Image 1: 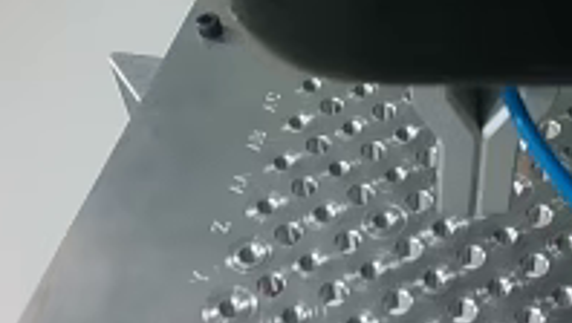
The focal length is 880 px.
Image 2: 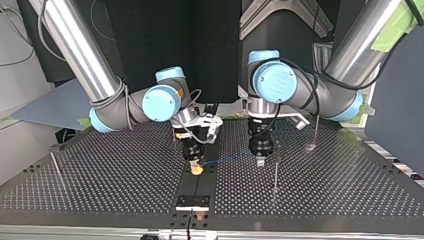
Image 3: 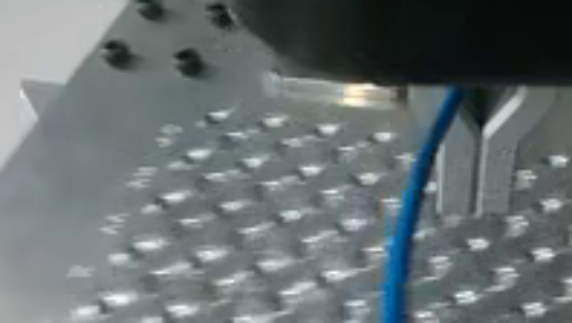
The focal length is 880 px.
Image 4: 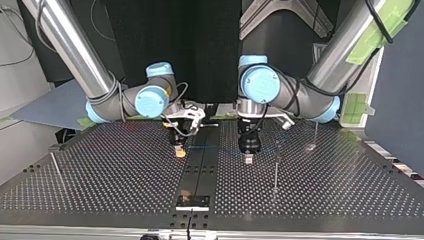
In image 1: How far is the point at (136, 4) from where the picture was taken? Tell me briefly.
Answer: Somewhere near 152 cm.
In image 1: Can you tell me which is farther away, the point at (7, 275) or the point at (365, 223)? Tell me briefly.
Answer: Probably the point at (7, 275).
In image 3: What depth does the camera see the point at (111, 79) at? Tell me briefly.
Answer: Roughly 34 cm from the viewpoint.
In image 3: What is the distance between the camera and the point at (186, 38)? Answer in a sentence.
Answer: It's roughly 35 cm from the lens.
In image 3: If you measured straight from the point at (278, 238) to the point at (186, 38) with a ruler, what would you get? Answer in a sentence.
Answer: The distance is about 11 cm.
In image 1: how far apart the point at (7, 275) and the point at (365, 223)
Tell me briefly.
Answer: Close to 100 cm.
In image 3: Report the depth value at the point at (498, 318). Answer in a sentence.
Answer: The depth is 24 cm.
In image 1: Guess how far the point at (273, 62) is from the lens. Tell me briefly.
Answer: Somewhere near 35 cm.
